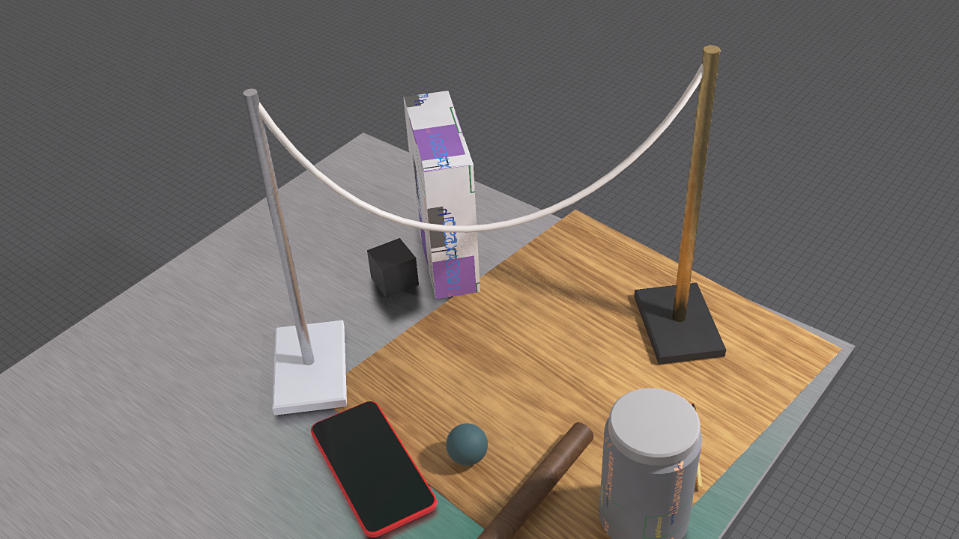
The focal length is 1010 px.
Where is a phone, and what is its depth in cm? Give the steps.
Pixel: (373, 469)
Edge pixels: (338, 485), (405, 450)
Size in pixels = sqrt((405 - 338)^2 + (485 - 450)^2) = 76 px
True size ≈ 7.7 cm
Depth = focal length * true size / size in pixels = 1010 * 7.7 / 76 = 102.3 cm
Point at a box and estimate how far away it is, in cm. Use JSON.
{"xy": [443, 192], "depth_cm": 112.5}
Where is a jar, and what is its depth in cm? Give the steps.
Pixel: (649, 466)
Edge pixels: (602, 461), (697, 467)
Size in pixels = sqrt((697 - 602)^2 + (467 - 461)^2) = 95 px
True size ≈ 8.2 cm
Depth = focal length * true size / size in pixels = 1010 * 8.2 / 95 = 87.2 cm
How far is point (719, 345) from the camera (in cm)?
112.8
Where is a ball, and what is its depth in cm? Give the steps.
Pixel: (467, 444)
Edge pixels: (466, 423), (466, 465)
Size in pixels = 465 - 423 = 42 px
True size ≈ 4.2 cm
Depth = focal length * true size / size in pixels = 1010 * 4.2 / 42 = 101.0 cm
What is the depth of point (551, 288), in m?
1.233
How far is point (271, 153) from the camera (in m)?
2.681
